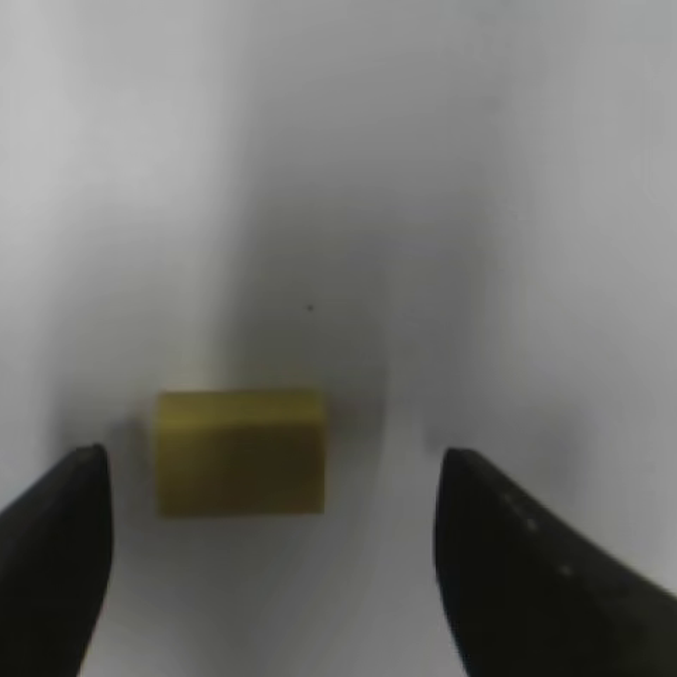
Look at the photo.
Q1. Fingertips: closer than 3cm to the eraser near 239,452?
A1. yes

